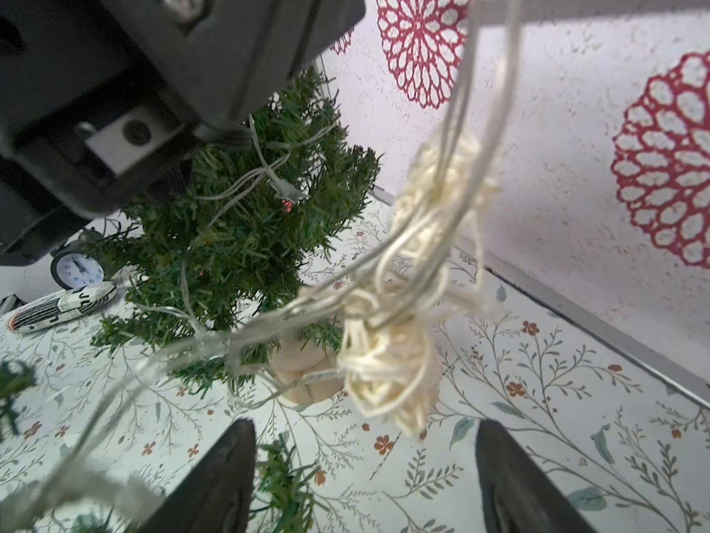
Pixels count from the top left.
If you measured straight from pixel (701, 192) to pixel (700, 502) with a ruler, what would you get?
approximately 21.1 centimetres
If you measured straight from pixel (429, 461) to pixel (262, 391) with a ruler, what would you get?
approximately 19.6 centimetres
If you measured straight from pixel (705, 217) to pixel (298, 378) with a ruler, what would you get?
approximately 38.5 centimetres
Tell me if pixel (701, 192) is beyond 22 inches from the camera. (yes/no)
no
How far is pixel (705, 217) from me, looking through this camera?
approximately 27.1 centimetres
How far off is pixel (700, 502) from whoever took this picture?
approximately 24.2 centimetres
